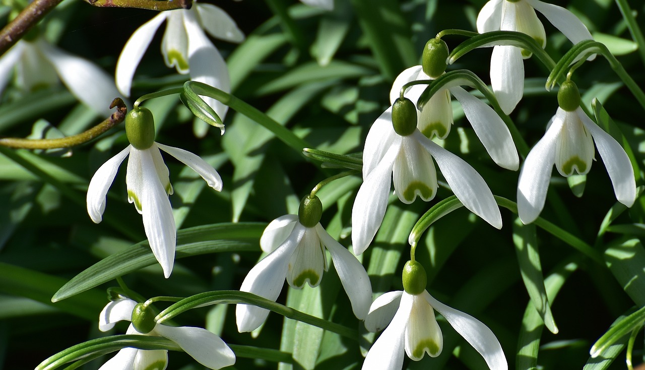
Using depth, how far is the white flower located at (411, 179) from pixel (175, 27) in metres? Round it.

0.08

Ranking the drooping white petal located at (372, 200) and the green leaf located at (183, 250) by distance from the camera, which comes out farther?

green leaf

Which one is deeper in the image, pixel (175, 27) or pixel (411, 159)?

pixel (175, 27)

